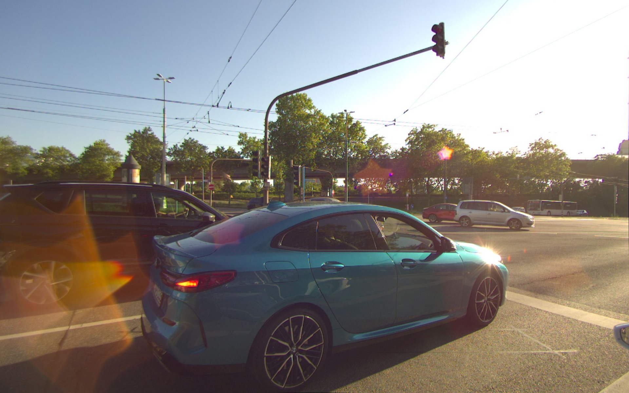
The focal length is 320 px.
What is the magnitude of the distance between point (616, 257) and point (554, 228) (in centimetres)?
1076

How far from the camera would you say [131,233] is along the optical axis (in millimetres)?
4697

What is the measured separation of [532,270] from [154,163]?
81.7m

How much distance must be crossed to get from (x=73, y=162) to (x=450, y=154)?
291 ft

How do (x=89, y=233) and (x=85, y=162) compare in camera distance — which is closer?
(x=89, y=233)

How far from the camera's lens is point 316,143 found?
54825 mm

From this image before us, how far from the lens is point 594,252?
9.66 metres

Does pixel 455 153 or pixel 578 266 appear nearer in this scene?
pixel 578 266

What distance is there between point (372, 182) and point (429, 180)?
1255 centimetres

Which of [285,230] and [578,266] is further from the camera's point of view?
[578,266]

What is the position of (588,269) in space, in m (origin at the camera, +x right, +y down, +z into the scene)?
(6.04, 1.49, 7.16)

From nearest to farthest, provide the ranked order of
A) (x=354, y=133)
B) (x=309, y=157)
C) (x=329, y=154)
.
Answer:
(x=354, y=133) → (x=329, y=154) → (x=309, y=157)

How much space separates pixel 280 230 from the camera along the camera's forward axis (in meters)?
2.70

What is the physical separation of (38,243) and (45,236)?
5.1 inches

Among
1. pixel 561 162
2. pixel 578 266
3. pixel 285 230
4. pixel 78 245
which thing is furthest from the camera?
pixel 561 162

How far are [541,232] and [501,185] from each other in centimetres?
6175

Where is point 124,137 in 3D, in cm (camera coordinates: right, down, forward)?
(-3979, -1220, 6660)

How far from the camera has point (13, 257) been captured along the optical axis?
4244 millimetres

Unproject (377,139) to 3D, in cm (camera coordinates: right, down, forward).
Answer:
(1481, -1399, 7830)

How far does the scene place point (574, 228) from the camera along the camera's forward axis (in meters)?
18.0

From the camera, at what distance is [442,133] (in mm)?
67537

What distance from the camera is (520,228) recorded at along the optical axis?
17.9m

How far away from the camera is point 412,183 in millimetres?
69465
